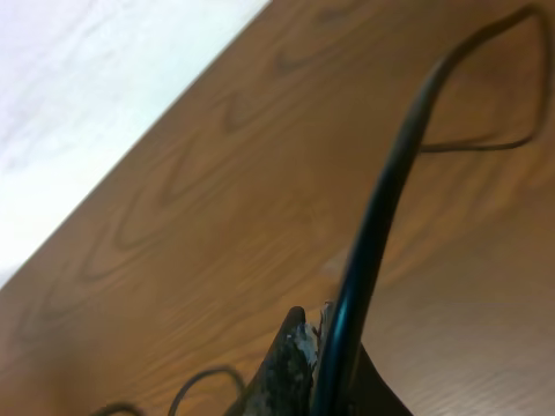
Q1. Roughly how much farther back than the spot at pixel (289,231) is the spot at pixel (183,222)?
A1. ~3.2 in

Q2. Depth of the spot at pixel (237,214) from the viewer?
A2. ~17.9 in

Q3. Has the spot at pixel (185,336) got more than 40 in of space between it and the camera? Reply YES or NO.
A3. NO

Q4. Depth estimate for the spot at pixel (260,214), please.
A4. ~17.2 in

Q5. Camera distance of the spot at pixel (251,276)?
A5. ~17.1 in

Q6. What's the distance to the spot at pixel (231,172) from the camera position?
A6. ~18.3 in

